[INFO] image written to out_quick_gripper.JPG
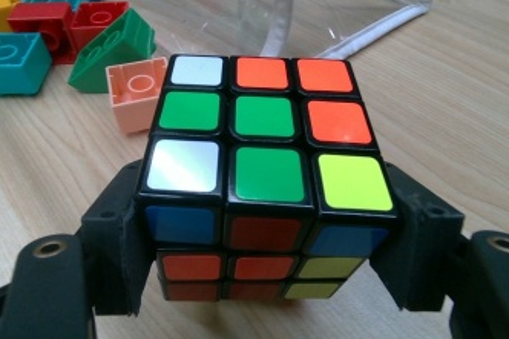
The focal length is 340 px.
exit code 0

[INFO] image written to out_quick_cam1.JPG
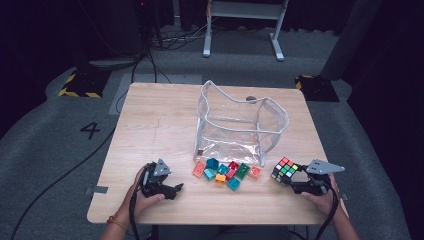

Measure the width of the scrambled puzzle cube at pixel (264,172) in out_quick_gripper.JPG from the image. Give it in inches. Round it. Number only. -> 2
